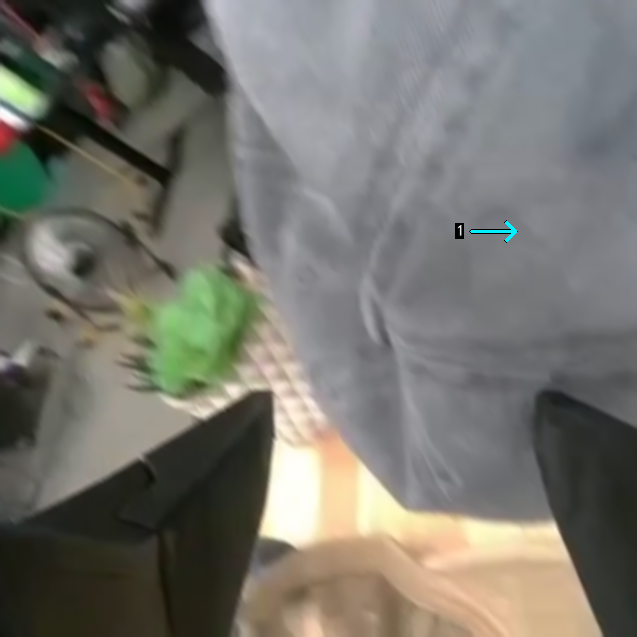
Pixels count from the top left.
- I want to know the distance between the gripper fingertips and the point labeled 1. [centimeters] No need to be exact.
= 4
